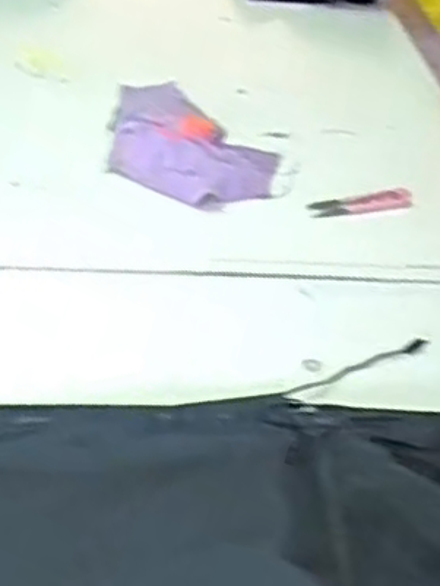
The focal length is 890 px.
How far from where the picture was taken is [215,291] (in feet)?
2.266

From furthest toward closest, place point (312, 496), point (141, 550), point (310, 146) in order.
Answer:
point (310, 146) → point (312, 496) → point (141, 550)

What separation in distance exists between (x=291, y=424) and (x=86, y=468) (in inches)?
5.24

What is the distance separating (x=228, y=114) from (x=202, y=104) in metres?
0.057

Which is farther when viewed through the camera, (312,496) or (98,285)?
(98,285)

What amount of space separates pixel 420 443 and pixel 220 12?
0.832 meters

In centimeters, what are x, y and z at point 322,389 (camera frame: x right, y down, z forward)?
(7.0, 6.7, 60.4)

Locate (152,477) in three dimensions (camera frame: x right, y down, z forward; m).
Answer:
(-0.040, 0.109, 0.515)

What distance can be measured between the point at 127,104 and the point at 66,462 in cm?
48.0

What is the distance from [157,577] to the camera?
1.493 feet

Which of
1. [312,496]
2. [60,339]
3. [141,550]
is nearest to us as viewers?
[141,550]

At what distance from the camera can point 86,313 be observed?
0.650 m

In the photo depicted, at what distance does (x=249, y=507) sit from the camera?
49.7 cm

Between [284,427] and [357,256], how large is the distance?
23.2cm

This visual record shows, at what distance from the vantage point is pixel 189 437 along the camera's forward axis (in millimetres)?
542

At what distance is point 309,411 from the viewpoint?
575 mm

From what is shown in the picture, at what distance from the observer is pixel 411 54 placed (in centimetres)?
112.5

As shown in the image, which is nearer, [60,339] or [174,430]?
[174,430]

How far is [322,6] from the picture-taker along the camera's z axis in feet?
4.162

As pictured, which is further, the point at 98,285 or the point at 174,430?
the point at 98,285

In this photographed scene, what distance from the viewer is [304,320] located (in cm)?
66.5

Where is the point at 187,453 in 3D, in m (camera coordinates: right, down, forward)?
(-0.019, 0.098, 0.530)

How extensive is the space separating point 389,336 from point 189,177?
0.780 ft
